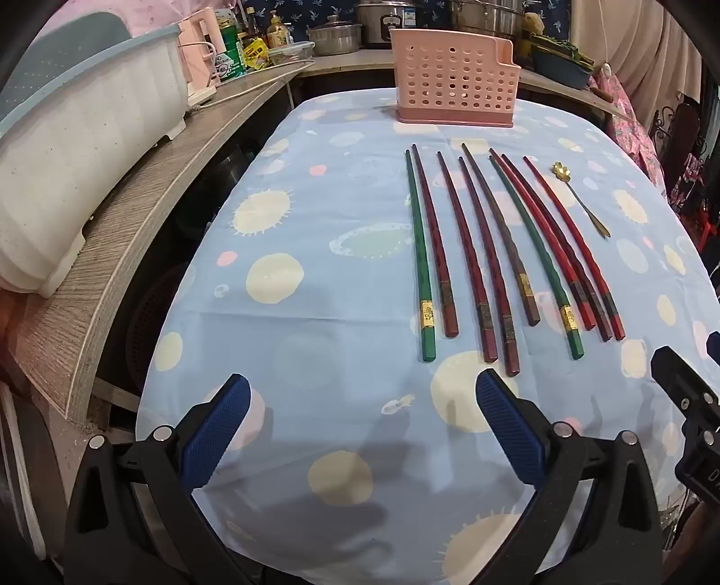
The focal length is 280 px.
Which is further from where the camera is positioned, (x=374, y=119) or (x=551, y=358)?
(x=374, y=119)

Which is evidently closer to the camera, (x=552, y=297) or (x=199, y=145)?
(x=552, y=297)

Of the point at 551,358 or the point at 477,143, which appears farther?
the point at 477,143

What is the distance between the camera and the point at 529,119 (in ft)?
1.144

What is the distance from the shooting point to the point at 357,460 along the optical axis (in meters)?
0.131

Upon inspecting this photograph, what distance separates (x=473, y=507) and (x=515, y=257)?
176 millimetres

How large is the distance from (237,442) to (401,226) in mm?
200

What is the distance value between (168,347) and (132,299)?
392mm

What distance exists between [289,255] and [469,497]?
0.212m

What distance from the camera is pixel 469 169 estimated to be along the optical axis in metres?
0.261

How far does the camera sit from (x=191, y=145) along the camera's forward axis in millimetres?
253

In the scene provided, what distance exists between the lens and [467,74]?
0.871 feet

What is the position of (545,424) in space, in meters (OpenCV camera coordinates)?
(0.059, 0.042, 0.066)

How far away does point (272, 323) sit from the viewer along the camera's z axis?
18.4cm

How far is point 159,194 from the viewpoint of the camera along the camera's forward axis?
19.4 centimetres

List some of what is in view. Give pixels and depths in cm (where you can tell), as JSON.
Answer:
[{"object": "pink perforated caddy", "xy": [452, 88], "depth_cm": 28.8}, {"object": "white dish rack", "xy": [76, 149]}, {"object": "small gold spoon", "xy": [580, 198], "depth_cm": 22.7}, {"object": "counter", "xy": [149, 179], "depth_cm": 22.3}]

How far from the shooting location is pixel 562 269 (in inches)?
7.13

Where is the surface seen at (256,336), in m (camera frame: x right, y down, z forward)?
(-0.072, 0.031, 0.180)
